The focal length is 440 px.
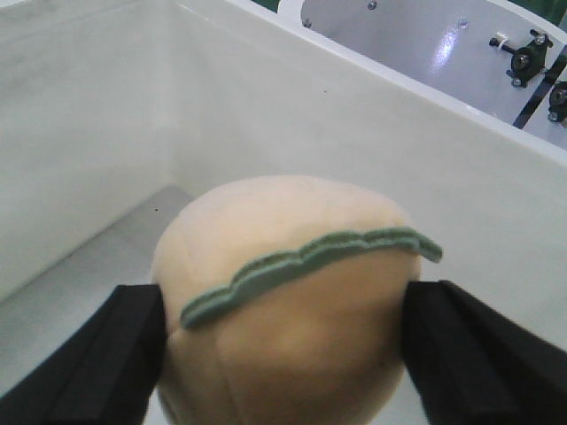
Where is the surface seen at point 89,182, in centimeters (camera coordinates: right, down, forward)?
(-14.2, -1.1, 32.2)

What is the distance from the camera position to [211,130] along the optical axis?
0.335 m

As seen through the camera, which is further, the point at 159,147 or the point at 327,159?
the point at 159,147

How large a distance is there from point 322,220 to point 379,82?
0.156m

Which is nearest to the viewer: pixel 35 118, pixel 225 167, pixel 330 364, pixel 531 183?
pixel 330 364

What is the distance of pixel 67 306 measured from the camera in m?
0.324

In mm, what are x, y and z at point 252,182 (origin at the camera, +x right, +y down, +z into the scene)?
(-8, -4, 109)

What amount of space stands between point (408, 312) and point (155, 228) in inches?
12.43

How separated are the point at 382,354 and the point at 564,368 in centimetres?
3.7

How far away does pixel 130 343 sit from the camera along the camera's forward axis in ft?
0.258

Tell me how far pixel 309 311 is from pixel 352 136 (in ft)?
0.587

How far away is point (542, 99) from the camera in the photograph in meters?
0.808

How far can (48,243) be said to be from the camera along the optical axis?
0.331 metres

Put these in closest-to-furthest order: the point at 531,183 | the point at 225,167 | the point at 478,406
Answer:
the point at 478,406, the point at 531,183, the point at 225,167

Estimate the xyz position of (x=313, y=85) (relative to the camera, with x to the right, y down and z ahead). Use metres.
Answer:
(0.017, -0.065, 0.252)

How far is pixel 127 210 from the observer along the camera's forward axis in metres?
0.385

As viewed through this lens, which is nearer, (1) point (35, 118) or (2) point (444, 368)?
(2) point (444, 368)

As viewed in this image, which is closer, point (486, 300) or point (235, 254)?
point (235, 254)

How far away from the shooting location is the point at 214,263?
9.0 centimetres

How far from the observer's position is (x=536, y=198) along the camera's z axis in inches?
8.61

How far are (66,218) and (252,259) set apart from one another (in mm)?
285

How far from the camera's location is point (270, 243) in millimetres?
90

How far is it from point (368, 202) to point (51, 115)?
0.228m
